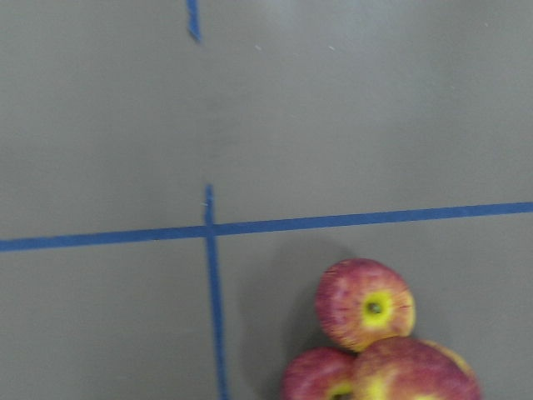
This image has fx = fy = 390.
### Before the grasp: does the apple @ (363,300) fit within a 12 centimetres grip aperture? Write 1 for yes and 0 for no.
1

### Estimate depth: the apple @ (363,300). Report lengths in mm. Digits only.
270

